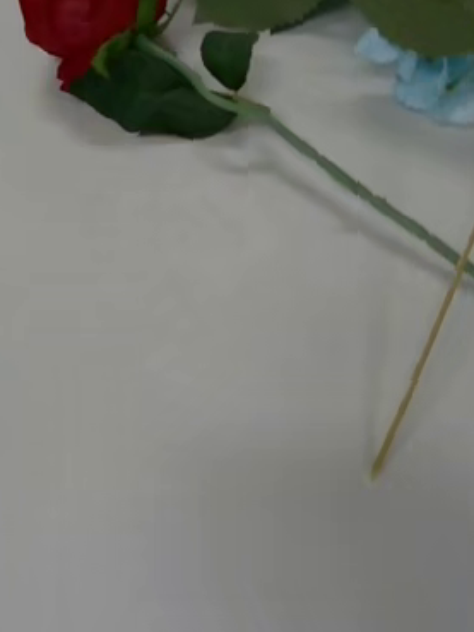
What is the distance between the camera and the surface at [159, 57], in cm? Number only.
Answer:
34.7
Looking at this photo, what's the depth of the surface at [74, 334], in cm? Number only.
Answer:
31.9
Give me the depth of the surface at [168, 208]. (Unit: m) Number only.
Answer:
0.346
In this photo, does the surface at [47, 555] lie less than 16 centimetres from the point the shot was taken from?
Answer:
No
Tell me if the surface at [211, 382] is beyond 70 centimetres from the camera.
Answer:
No
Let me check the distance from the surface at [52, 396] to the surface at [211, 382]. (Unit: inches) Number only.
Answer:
2.9
